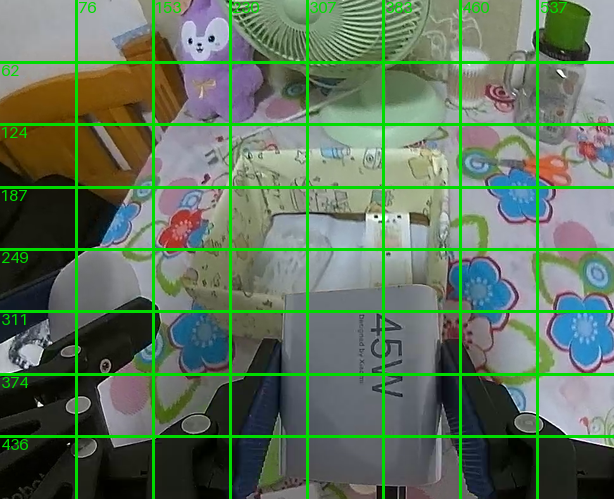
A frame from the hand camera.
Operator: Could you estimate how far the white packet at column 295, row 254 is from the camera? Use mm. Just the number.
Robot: 397
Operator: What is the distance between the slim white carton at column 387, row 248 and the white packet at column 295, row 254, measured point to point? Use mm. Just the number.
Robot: 96
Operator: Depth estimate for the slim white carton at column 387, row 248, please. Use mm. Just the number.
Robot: 353
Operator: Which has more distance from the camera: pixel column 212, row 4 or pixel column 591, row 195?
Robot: pixel column 212, row 4
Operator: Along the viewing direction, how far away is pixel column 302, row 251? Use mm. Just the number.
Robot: 398
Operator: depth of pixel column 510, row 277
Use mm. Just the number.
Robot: 336
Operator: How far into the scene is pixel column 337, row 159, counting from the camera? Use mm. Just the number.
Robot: 343
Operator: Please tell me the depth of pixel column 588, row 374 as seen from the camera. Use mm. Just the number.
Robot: 264
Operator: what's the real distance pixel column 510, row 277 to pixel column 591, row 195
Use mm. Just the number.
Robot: 165
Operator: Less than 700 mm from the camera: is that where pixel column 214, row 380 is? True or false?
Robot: True.
